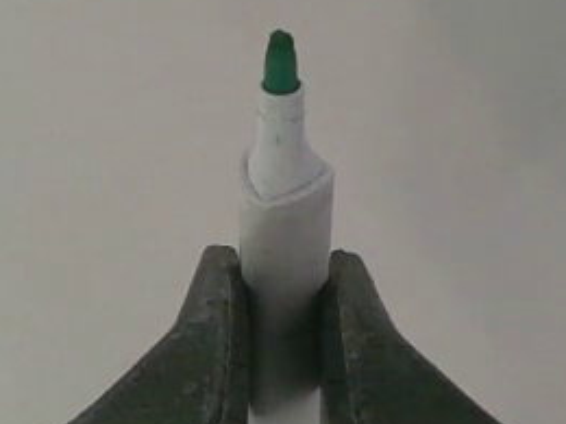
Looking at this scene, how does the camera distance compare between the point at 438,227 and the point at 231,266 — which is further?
the point at 438,227

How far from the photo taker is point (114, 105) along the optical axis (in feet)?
0.732

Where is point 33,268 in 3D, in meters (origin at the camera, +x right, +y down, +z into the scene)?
(-0.061, 0.014, 0.234)

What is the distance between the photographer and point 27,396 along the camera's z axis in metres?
0.246

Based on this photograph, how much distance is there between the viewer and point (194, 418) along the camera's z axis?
8.4cm

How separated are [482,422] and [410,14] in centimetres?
15.8

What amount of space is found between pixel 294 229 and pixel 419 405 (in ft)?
0.156

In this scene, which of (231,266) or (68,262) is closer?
(231,266)

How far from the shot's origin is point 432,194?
242mm

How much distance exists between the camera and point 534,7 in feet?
0.752

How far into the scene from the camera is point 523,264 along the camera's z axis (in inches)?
9.95

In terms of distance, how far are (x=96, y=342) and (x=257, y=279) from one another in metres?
0.127

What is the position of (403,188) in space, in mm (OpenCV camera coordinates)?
(31, -6, 241)

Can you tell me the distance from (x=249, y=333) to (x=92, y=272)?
13.6cm

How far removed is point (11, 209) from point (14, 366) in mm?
42

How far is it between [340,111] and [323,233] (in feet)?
0.329

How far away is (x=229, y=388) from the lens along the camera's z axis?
0.308ft

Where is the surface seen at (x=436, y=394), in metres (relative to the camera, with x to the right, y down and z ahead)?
(0.015, 0.017, 0.090)

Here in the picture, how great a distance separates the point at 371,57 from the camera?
22.8cm

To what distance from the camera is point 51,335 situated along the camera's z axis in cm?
24.1
